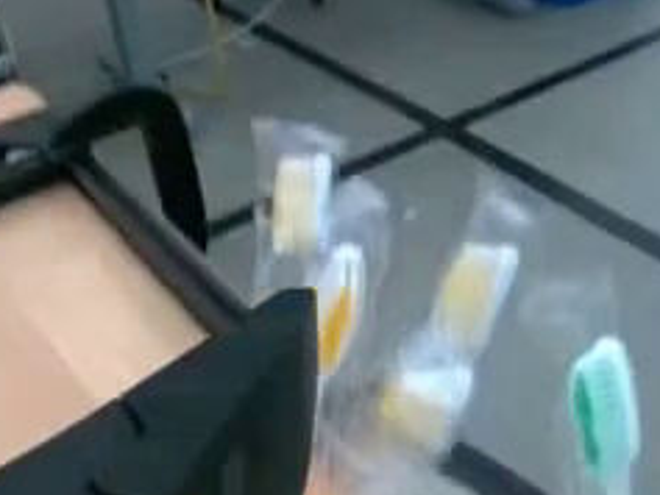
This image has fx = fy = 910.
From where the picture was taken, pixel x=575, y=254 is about 1.84 m away.
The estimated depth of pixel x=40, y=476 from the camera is 0.06 m.
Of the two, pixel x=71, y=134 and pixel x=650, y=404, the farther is pixel x=650, y=404.
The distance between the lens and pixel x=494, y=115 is 2.36 m.
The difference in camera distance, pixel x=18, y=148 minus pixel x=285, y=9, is -2.50 m.
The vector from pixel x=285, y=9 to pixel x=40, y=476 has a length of 3.19 m.
